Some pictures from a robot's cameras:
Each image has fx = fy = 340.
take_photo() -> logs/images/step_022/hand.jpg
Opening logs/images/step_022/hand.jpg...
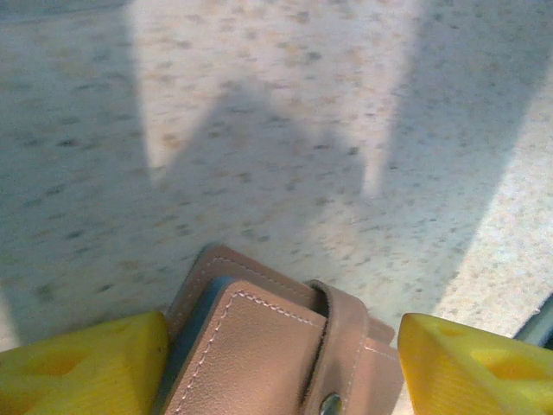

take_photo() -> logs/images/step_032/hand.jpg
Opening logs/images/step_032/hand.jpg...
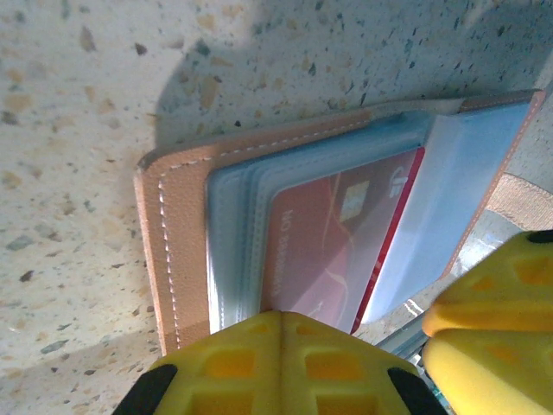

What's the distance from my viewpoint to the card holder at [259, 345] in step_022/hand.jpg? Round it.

9 cm

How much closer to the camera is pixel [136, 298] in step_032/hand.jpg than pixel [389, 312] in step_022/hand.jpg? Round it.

8 cm

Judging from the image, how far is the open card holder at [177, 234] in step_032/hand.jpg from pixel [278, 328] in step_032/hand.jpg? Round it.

3 cm

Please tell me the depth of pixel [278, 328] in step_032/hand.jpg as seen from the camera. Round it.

8 cm

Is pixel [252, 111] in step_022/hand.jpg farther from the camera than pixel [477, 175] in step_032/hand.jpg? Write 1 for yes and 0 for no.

0

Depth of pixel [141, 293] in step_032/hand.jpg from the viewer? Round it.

7 cm

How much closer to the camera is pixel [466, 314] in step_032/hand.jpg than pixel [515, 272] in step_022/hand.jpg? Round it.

15 cm

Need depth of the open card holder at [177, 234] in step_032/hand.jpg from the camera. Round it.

7 cm

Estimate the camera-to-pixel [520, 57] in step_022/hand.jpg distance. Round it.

18 cm

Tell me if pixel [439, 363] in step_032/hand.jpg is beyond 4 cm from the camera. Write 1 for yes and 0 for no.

1

